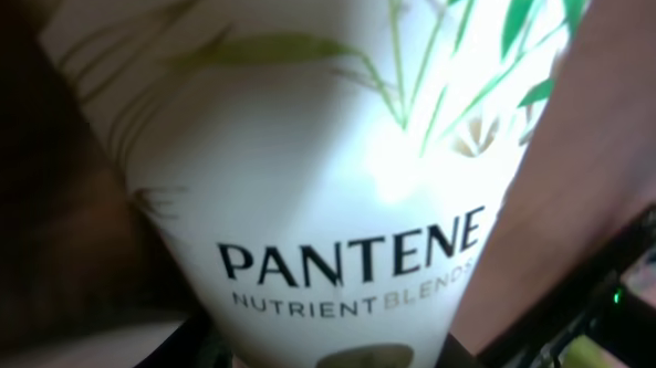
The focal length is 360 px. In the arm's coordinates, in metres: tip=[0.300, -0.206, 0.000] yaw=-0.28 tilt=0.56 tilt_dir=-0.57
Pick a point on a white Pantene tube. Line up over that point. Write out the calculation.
White Pantene tube: at (313, 109)
Going straight down, the gripper lands at: (278, 277)
Error right in the picture ≈ -0.007 m (measured parallel to the ground, though from here the point appears right of the landing spot)
Error up in the picture ≈ 0.065 m
Picture right, in the arm's axes = (cos(yaw), sin(yaw)) = (cos(-0.28), sin(-0.28)) = (0.961, -0.276)
Picture up, in the arm's axes = (-sin(yaw), cos(yaw)) = (0.276, 0.961)
Move = error right × picture right + error up × picture up = -0.007 × (0.961, -0.276) + 0.065 × (0.276, 0.961) = (0.011, 0.064) m
New position = tip + move = (0.300, -0.206) + (0.011, 0.064) = (0.311, -0.142) m
Length of the move = √(0.011² + 0.064²) = 0.065 m
Lined up to begin with (within 0.02 m)? 0.065 ≥ 0.02, so no
